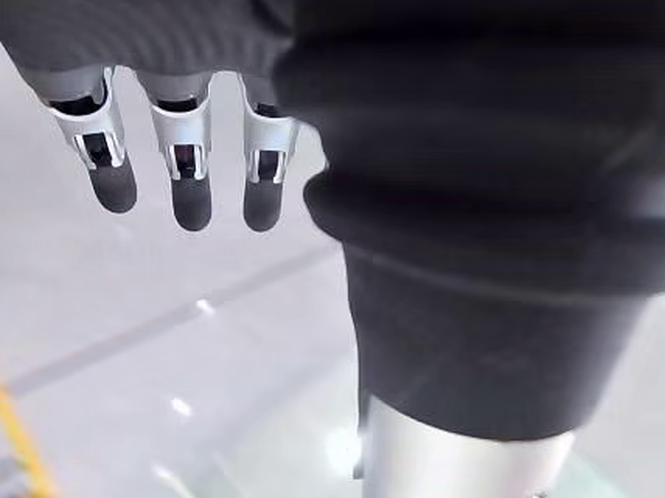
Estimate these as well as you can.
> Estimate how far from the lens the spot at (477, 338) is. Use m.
Looks like 0.10 m.
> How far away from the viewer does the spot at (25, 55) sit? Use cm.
Close to 7 cm.
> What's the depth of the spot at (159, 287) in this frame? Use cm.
I'd estimate 67 cm.
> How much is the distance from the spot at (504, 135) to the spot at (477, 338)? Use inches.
I get 2 in.
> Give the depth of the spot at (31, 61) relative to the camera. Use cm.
About 8 cm.
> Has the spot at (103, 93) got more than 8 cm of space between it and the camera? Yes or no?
Yes
